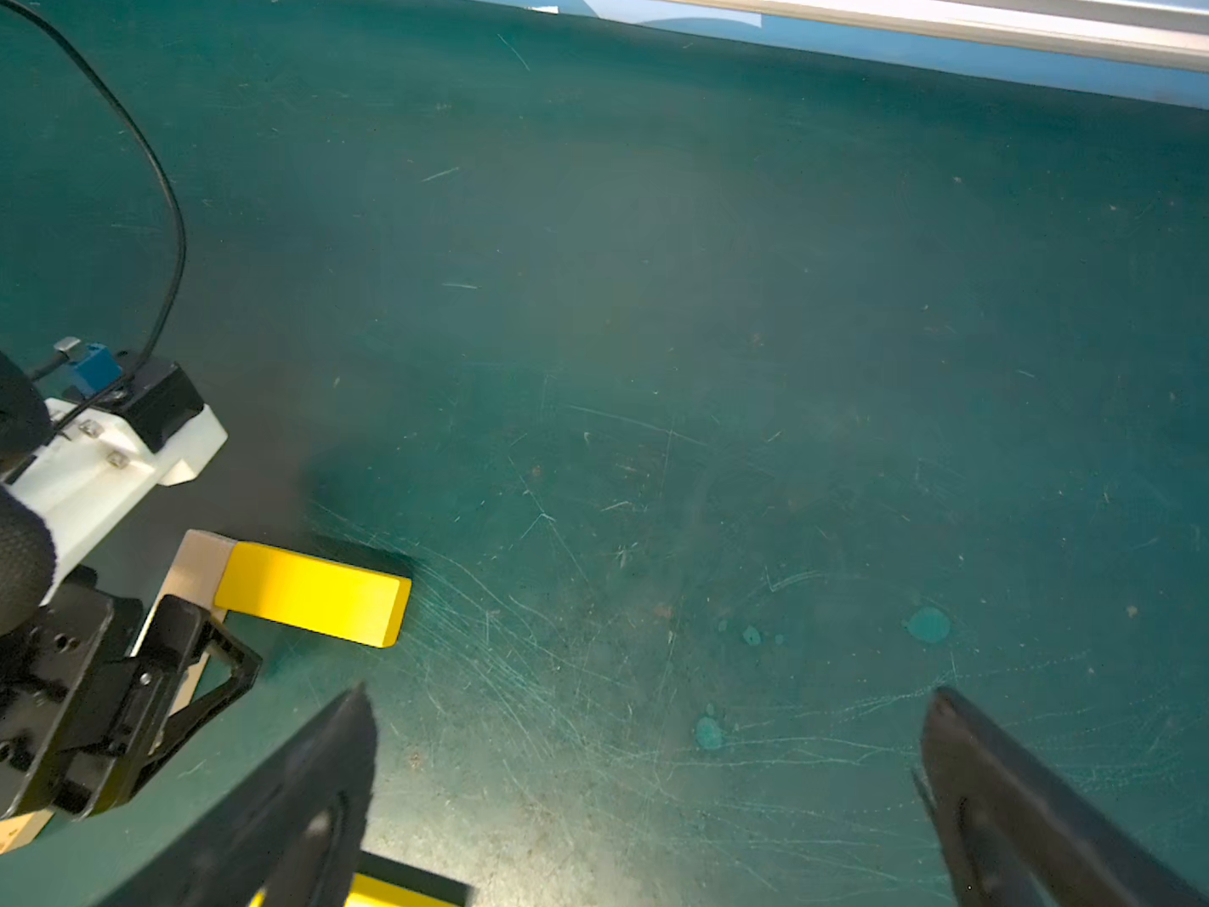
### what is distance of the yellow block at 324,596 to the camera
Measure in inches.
about 11.2 in

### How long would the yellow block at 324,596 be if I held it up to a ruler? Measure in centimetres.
about 9.5 cm

